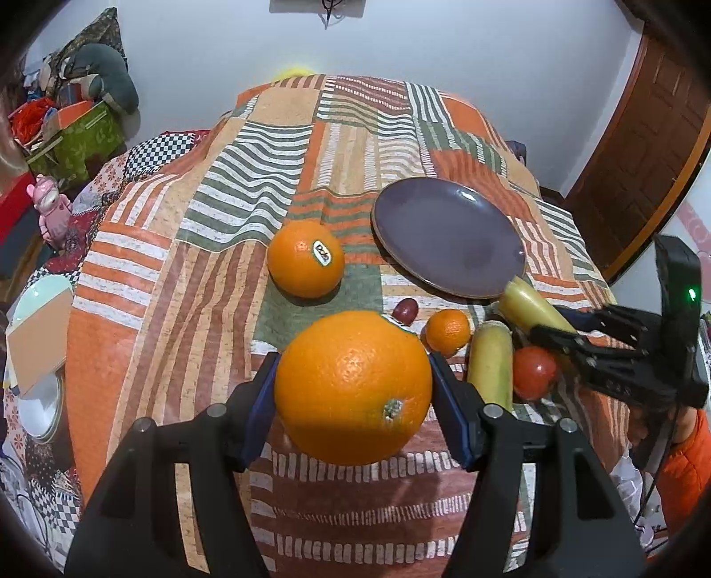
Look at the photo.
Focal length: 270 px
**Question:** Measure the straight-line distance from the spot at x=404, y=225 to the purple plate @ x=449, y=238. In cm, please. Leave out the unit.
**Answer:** 5.6

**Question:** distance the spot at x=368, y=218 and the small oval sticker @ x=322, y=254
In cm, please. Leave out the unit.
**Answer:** 11.0

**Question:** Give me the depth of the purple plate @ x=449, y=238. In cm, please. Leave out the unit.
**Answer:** 29.9

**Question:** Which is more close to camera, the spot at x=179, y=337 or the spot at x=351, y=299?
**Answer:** spot at x=179, y=337

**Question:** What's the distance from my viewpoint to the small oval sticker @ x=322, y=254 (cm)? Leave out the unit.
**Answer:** 20.6

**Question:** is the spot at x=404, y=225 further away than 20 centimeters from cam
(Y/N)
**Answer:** Y

